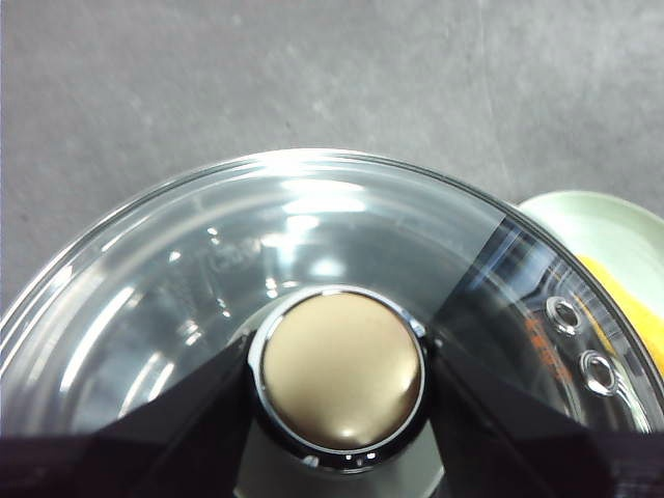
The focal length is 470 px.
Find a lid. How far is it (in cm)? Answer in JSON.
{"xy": [183, 272], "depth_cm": 18.6}
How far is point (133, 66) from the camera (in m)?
0.462
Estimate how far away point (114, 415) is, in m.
0.171
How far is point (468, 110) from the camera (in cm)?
48.7
